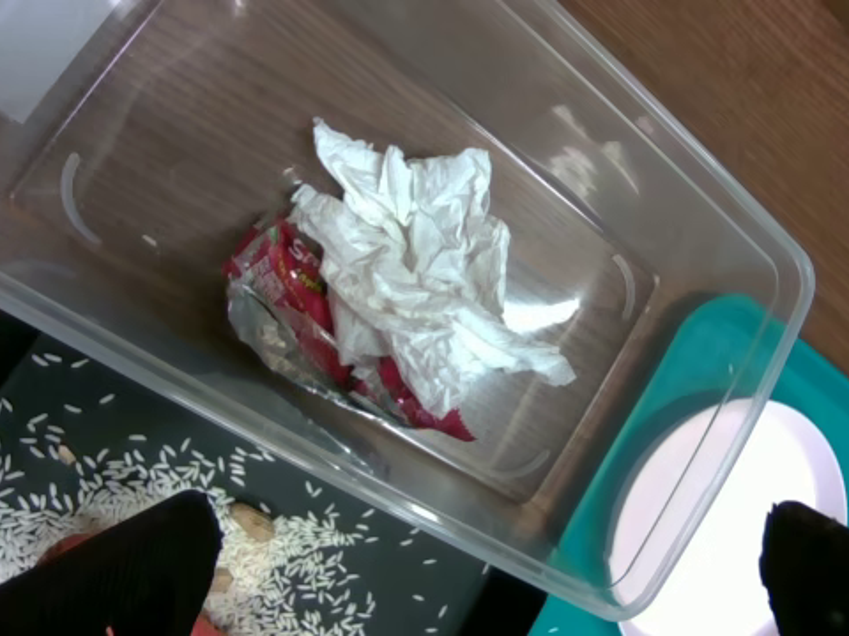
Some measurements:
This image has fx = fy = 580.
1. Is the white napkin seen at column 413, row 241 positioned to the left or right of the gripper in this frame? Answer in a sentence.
The side of the gripper that the white napkin seen at column 413, row 241 is on is the left.
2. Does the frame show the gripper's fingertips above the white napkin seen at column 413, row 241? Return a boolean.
False.
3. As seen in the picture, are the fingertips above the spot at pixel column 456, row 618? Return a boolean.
True.
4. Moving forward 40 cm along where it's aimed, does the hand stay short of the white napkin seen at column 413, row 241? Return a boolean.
false
